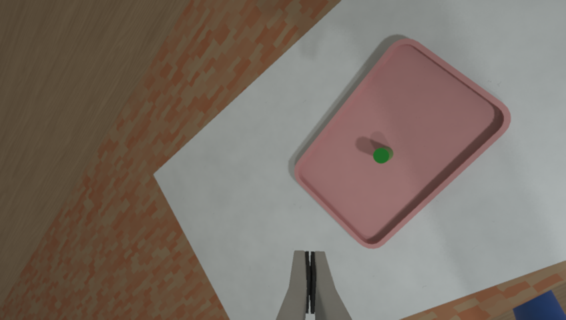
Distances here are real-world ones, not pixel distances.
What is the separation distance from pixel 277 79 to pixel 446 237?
289 mm

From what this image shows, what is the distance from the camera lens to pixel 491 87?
1.118 feet

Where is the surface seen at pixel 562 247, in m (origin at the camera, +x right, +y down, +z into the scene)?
(0.279, 0.087, 0.328)

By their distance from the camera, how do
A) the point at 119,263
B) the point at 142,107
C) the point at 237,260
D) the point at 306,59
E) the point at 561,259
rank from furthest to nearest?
the point at 119,263 → the point at 142,107 → the point at 237,260 → the point at 306,59 → the point at 561,259

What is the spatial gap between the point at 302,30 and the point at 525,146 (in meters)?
0.287

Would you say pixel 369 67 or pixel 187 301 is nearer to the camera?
pixel 369 67

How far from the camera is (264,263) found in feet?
1.626

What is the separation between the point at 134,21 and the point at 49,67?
0.874m

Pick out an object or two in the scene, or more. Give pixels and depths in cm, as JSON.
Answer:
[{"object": "cap", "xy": [383, 155], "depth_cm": 36.7}, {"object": "tray", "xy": [418, 133], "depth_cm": 37.5}]

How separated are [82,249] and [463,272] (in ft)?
2.383

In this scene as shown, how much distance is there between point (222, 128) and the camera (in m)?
0.505

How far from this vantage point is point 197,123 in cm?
52.7

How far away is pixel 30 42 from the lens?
7.478 ft

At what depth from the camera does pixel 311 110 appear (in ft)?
1.426

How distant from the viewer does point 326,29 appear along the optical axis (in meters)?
0.414

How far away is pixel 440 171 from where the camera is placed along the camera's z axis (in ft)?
1.209

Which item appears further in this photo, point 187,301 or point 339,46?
point 187,301

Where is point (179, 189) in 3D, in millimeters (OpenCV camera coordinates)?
(-177, 49, 560)
